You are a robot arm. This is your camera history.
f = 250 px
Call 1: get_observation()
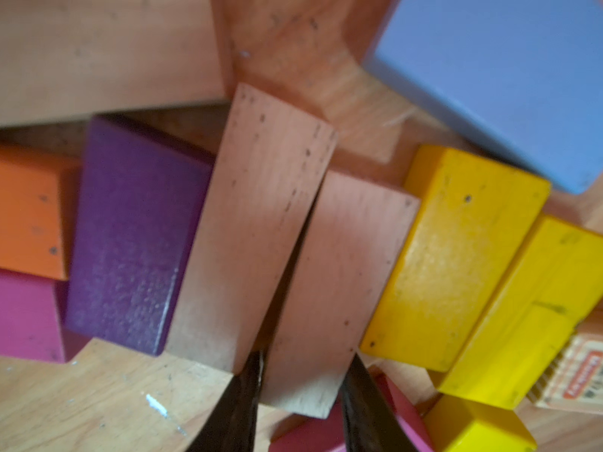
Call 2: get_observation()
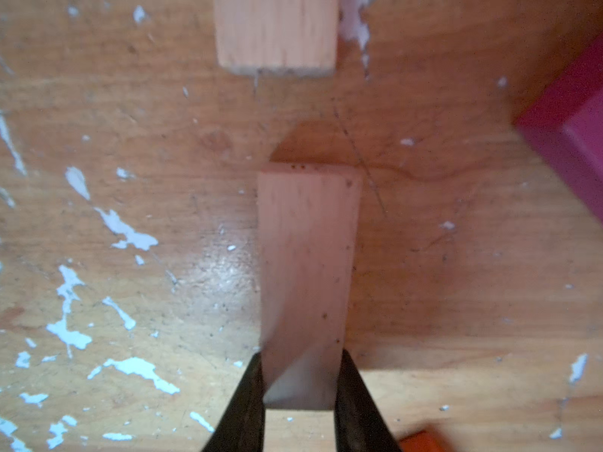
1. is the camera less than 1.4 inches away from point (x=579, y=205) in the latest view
No
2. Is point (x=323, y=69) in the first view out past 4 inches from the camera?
No
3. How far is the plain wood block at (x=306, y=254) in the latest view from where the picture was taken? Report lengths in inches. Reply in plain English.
I'd say 2.6 inches.
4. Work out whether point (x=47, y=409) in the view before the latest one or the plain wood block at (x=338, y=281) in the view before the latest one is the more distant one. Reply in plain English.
Point (x=47, y=409) in the view before the latest one, I'd say.
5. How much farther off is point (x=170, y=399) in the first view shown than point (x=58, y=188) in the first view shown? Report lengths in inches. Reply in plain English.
The gap is 1.7 inches.
